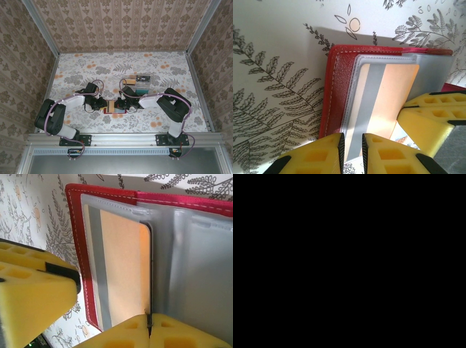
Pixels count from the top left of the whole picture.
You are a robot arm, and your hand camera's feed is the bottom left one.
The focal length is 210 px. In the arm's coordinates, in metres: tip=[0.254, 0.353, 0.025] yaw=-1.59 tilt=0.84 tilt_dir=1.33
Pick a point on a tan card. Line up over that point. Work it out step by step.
Tan card: pixel (124, 267)
Spot straight below the gripper: (162, 316)
Offset right in the image: about -0.021 m
Offset up in the image: about 0.022 m
Image right, in the arm's axes = (cos(yaw), sin(yaw)) = (cos(-1.59), sin(-1.59)) = (-0.019, -1.000)
Image up, in the arm's axes = (-sin(yaw), cos(yaw)) = (1.000, -0.019)
Move = offset right * image right + offset up * image up = -0.021 * (-0.019, -1.000) + 0.022 * (1.000, -0.019) = (0.022, 0.021) m
New position = tip + move = (0.254, 0.353) + (0.022, 0.021) = (0.276, 0.374) m
Distance to move = sqrt(0.022^2 + 0.021^2) = 0.030 m
Lined up before moving (within 0.02 m)? 0.030 >= 0.02, so no
